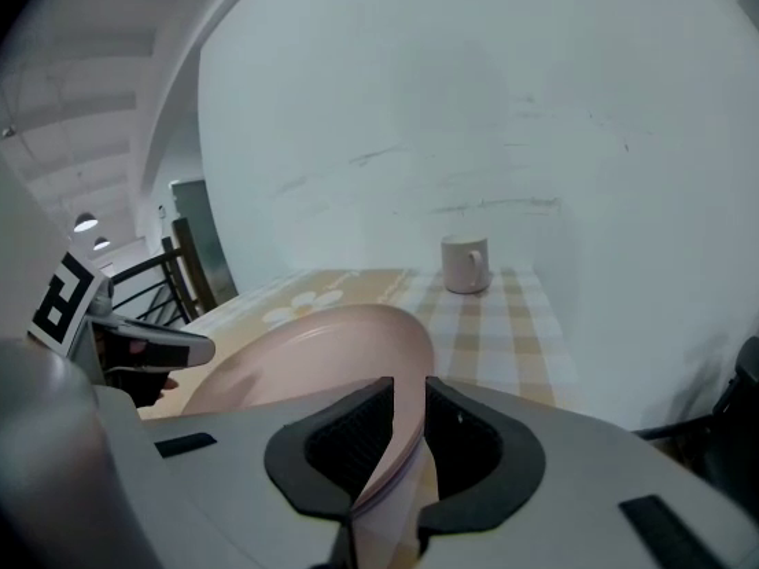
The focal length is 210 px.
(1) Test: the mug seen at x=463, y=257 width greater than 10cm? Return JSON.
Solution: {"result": false}
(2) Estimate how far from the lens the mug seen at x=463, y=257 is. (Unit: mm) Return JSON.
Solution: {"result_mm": 329}
